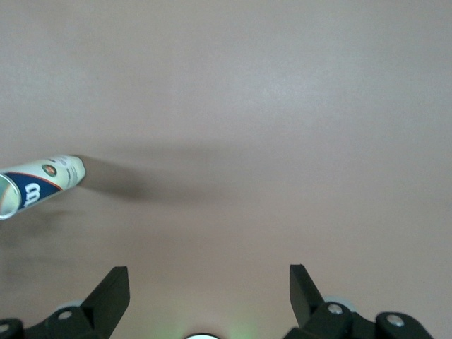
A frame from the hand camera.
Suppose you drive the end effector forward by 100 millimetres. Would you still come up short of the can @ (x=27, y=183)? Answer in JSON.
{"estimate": true}

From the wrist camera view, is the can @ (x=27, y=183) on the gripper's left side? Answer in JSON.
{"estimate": true}

